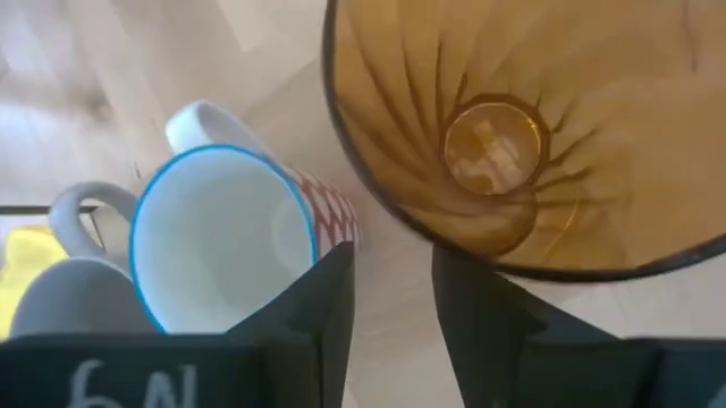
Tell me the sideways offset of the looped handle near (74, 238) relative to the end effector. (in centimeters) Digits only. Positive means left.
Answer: 16.4
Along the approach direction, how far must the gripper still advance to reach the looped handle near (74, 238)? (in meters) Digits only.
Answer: 0.078
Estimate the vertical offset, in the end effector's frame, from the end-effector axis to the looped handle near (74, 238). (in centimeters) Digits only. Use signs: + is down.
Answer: 2.9
